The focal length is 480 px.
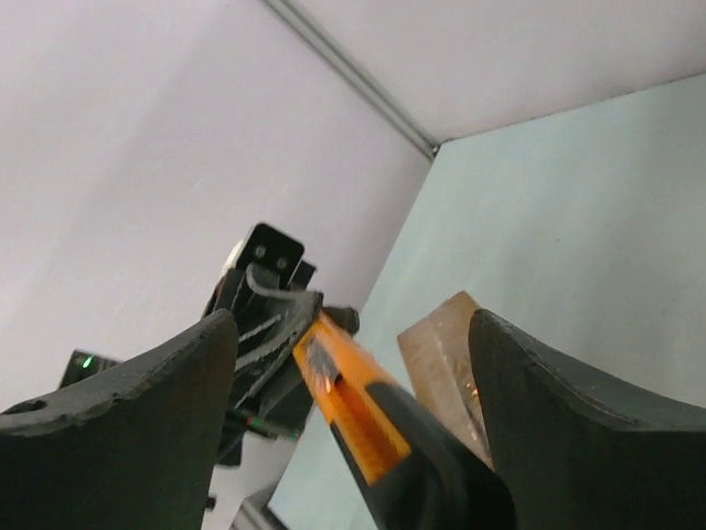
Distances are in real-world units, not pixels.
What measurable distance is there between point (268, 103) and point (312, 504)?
617 mm

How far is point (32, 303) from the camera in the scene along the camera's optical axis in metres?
0.610

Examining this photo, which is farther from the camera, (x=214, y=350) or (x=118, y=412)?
(x=214, y=350)

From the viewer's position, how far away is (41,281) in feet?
2.015

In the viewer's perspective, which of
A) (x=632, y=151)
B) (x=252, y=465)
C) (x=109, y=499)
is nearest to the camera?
(x=109, y=499)

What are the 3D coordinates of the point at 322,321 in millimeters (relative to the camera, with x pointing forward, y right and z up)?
(201, -13, -24)

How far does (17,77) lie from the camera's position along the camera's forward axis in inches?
23.36

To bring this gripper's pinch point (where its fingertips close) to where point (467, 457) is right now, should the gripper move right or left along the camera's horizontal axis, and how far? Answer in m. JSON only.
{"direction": "right", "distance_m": 0.025}

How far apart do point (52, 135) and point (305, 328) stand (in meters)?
0.590

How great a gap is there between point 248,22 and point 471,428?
0.707m

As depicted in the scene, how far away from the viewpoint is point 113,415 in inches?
2.95

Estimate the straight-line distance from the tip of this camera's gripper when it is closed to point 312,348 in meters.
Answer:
0.045

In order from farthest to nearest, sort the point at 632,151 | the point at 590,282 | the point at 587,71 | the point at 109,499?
the point at 587,71
the point at 632,151
the point at 590,282
the point at 109,499

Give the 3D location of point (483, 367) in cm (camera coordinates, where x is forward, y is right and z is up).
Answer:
(13.0, 3.6, -2.8)

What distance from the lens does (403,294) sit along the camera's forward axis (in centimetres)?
76.4

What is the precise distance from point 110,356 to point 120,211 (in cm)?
20.3

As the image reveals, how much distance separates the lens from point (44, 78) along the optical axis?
61.0 centimetres

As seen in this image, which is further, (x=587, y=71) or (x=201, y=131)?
(x=201, y=131)

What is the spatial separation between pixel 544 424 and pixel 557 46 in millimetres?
670

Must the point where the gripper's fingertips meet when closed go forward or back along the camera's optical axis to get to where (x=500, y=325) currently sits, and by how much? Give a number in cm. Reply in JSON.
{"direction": "back", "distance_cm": 2.3}

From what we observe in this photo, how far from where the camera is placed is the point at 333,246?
85.8 cm

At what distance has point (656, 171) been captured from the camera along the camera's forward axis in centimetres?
53.3

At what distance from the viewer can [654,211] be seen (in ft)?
1.669

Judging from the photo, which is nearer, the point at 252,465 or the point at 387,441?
the point at 387,441

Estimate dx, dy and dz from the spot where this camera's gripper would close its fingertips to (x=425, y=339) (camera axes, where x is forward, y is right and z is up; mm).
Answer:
(257, 62, -46)

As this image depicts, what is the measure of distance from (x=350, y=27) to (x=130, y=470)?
81.3 cm

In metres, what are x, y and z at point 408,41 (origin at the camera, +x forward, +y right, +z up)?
(0.741, 0.087, 0.350)
